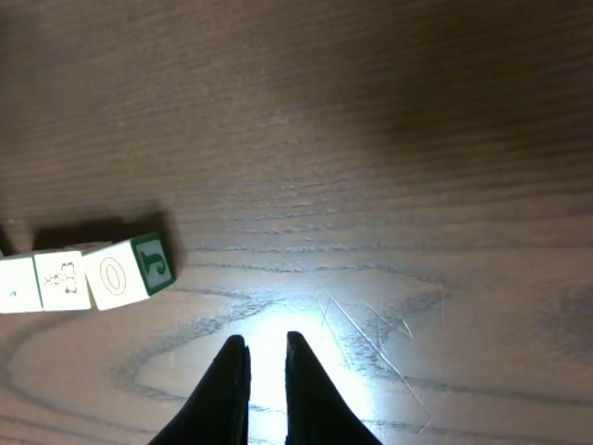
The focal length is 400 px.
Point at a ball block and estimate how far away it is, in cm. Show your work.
Pixel: (57, 265)
Opposite edges: (57, 251), (67, 310)
Apparent size = sqrt((67 - 57)**2 + (310 - 251)**2) = 60 px
Real size ~ 3.1 cm
Distance from the camera = focal length * real size / apparent size = 400 * 3.1 / 60 = 20.7 cm
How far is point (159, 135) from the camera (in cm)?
21.3
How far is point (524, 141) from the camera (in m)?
0.17
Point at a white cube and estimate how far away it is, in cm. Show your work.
Pixel: (129, 266)
Opposite edges: (88, 283), (169, 260)
Apparent size = sqrt((169 - 88)**2 + (283 - 260)**2) = 84 px
Real size ~ 4.1 cm
Distance from the camera = focal length * real size / apparent size = 400 * 4.1 / 84 = 19.5 cm
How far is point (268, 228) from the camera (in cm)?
20.4
